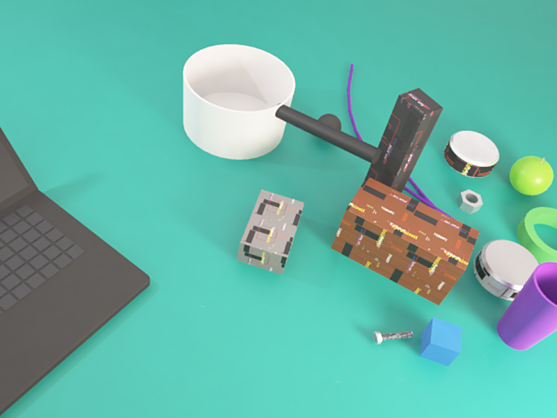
<question>Of the two, the box at (x=270, y=232) and the pot at (x=248, y=91), which one is farther back?</question>
<answer>pot</answer>
<question>I need to know: is the spot at pixel (x=241, y=36) nearer the camera than the nut at (x=469, y=201) is? Answer yes or no.</question>
<answer>no</answer>
<question>How far does the spot at pixel (x=127, y=237) lie from the point of view of this shot? I need it in inches. Just the number.</question>
<answer>27.6</answer>
<question>At what distance from the camera does the spot at pixel (x=187, y=186) appear? I need it in inches. Just the number.</question>
<answer>30.6</answer>
<question>Quick sanity check: the spot at pixel (x=352, y=206) more than 40 inches out from the camera? Answer yes or no.</question>
<answer>no</answer>
<question>What's the z-distance of the spot at pixel (x=303, y=288) from the camera? I need it in inches. Just the number.</question>
<answer>27.4</answer>
